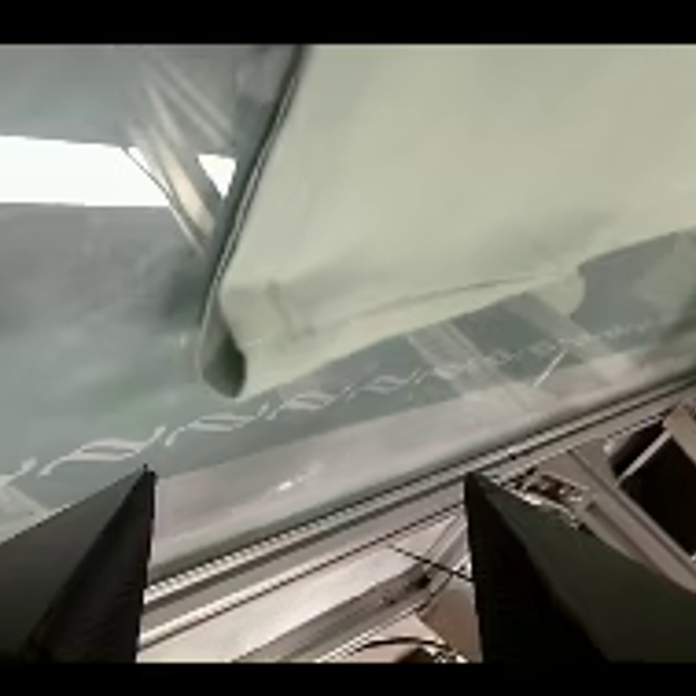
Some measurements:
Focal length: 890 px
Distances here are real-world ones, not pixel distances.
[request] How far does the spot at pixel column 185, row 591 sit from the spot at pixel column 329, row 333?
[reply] 0.116 metres
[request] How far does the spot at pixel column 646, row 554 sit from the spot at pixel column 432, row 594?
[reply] 0.144 metres
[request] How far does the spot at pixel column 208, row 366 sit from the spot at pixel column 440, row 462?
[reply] 0.198 metres
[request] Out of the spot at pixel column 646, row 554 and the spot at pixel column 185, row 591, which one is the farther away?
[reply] the spot at pixel column 646, row 554
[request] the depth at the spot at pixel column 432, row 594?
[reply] 0.536 metres
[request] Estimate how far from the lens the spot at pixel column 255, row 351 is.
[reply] 0.216 metres
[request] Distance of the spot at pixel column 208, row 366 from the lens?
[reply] 0.208 metres
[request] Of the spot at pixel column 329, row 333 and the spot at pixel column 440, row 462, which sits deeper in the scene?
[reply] the spot at pixel column 440, row 462
